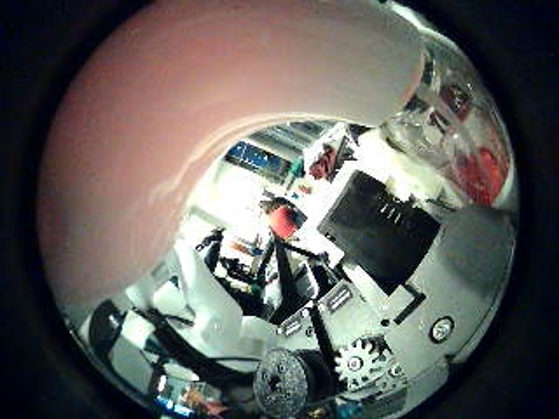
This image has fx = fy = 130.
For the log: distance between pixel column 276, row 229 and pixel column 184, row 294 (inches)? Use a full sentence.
Measured point to point, pixel column 276, row 229 and pixel column 184, row 294 are 67.1 inches apart.
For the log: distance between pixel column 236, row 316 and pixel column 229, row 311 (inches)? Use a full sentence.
Measured point to point, pixel column 236, row 316 and pixel column 229, row 311 are 1.0 inches apart.
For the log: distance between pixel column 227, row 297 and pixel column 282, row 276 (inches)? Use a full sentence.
Measured point to point, pixel column 227, row 297 and pixel column 282, row 276 are 19.1 inches apart.
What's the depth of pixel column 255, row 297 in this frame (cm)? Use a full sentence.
The range from the camera to pixel column 255, row 297 is 81.5 centimetres.
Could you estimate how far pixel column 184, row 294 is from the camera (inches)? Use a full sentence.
The camera sees pixel column 184, row 294 at a depth of 8.1 inches.
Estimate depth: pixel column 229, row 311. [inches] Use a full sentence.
The estimated depth of pixel column 229, row 311 from the camera is 8.8 inches.
